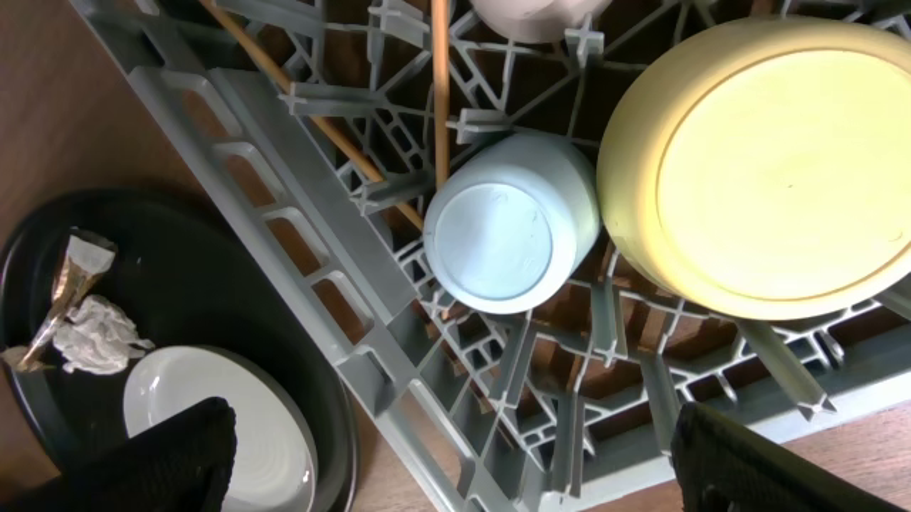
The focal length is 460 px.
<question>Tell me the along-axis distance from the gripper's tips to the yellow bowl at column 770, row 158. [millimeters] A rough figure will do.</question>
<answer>Approx. 79 mm</answer>
